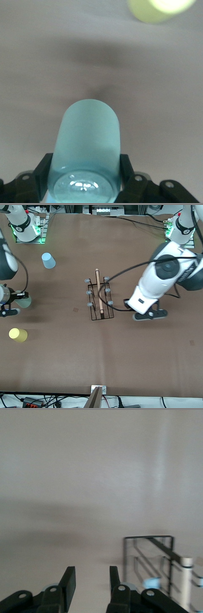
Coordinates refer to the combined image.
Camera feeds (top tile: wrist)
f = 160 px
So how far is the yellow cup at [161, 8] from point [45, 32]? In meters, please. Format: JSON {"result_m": 0.183}
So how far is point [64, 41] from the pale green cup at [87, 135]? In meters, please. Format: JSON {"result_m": 0.197}
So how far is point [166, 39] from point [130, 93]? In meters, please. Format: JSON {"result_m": 0.109}
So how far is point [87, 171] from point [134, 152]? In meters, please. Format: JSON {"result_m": 0.280}
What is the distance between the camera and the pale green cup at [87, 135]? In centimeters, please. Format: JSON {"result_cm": 13.5}
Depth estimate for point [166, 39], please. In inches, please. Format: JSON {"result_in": 10.5}
